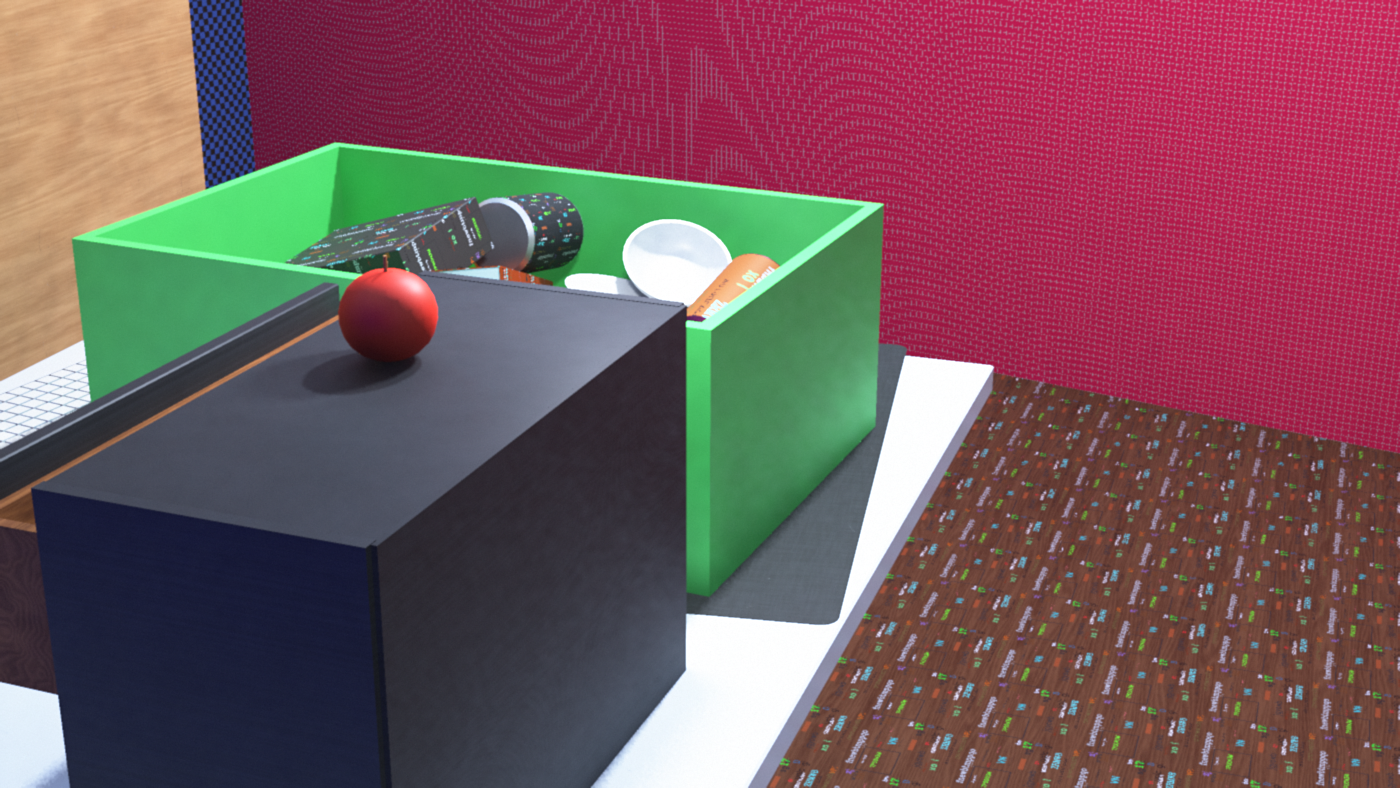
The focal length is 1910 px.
Query: How far from the spot at (1286, 69) is the can at (532, 232)? Tell me briefly.
Result: Looks like 2.54 meters.
Query: Would you say the can at (532, 232) sits under 0.8 meters away from the camera? Reply YES or NO.
Result: NO
Query: Compared with the spot at (1286, 69), is the spot at (13, 425) farther from the camera? Reply YES or NO.
Result: NO
Query: Find out if the bowl at (674, 260) is farther than 0.8 meters from the camera
Reply YES or NO.
Result: YES
Query: Please report the distance between the lens and the spot at (712, 581). Tell me briefly.
Result: The camera is 1.49 meters from the spot at (712, 581).
